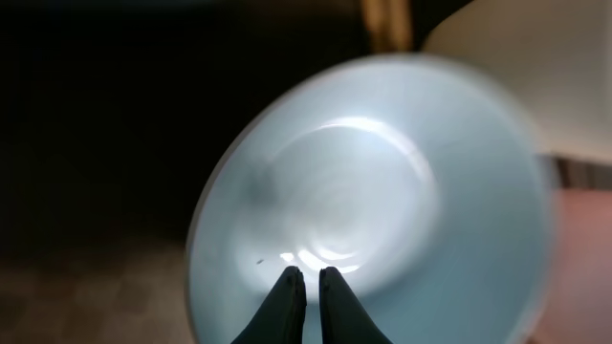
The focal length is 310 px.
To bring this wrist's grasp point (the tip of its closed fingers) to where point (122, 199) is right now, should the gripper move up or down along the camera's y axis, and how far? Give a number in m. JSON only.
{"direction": "up", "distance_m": 0.024}

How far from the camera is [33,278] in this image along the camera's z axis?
10.5 cm

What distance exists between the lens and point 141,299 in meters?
0.117

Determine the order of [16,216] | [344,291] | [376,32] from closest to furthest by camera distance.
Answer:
[344,291]
[16,216]
[376,32]

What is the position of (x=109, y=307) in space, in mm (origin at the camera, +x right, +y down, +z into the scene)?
(-74, 50, 114)

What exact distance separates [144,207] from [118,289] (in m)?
0.032

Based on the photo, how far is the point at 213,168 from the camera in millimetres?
121

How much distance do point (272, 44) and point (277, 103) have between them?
0.023 meters

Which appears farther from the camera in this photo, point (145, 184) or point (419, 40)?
point (419, 40)

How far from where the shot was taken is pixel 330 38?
0.130 m

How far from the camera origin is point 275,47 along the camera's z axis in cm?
12.3

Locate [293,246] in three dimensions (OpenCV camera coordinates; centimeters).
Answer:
(-0.7, 3.2, 13.4)

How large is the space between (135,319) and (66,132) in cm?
7.3

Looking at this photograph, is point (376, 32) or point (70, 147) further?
point (376, 32)

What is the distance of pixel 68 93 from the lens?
0.333 ft

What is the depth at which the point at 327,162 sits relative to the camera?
13.3 centimetres

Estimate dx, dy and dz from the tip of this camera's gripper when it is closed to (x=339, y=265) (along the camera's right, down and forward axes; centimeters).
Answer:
(1.5, 0.8, 4.6)

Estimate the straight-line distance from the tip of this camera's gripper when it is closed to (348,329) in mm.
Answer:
38

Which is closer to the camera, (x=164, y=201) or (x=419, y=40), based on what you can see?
(x=164, y=201)

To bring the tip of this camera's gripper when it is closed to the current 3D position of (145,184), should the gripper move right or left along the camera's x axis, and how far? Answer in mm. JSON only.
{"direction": "left", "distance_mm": 59}

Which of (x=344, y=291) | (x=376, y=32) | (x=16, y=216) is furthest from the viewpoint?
(x=376, y=32)

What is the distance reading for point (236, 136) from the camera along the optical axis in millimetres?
122

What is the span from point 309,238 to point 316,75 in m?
0.070

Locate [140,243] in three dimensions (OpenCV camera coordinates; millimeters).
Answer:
(-63, 26, 115)

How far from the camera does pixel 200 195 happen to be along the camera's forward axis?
0.120 metres

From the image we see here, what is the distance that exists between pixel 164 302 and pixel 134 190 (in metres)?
0.046

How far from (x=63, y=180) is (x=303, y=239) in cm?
9.1
